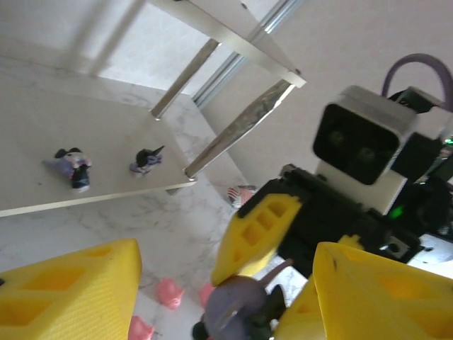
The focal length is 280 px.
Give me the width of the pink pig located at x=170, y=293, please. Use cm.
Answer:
4.5
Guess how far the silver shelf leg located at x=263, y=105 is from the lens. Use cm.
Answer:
46.5
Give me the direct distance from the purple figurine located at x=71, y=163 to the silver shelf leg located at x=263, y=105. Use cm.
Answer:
30.0
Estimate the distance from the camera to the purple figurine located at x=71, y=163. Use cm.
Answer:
35.1
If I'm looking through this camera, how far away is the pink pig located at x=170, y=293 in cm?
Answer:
42.6
